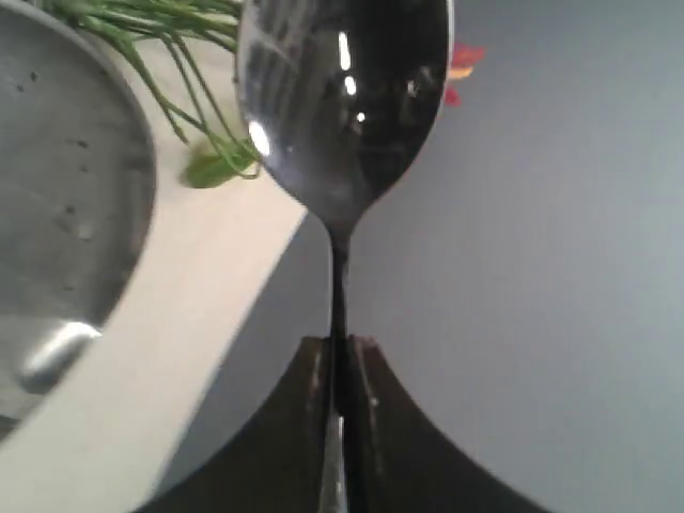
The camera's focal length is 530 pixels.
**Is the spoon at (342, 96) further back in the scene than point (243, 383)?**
no

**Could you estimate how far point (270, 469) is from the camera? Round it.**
Estimated at 7 cm.

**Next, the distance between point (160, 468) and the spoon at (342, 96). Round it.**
I'd say 63 cm.

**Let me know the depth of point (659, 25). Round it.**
Close to 77 cm.

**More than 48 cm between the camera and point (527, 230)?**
yes

